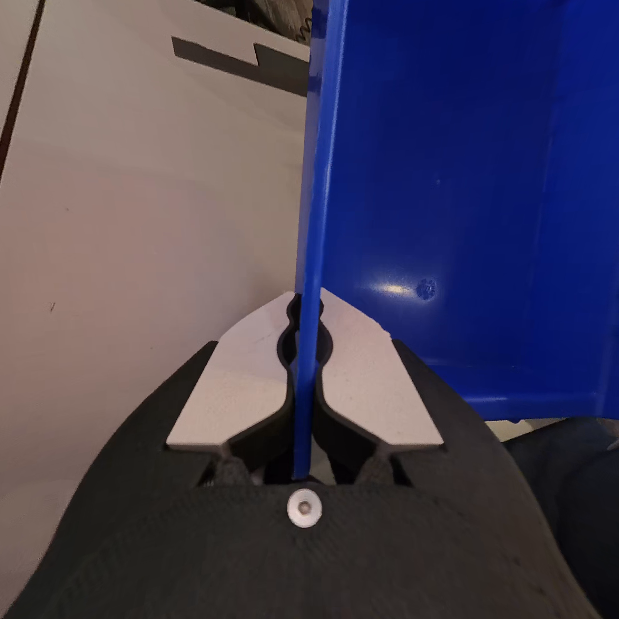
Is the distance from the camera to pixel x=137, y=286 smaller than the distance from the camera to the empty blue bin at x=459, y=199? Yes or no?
No
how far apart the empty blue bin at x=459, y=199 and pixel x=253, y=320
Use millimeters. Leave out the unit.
171
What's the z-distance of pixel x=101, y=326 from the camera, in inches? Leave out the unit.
8.5
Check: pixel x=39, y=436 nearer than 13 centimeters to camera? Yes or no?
No
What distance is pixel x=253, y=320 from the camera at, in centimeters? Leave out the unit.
10.4
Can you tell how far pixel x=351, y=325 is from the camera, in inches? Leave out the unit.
4.0
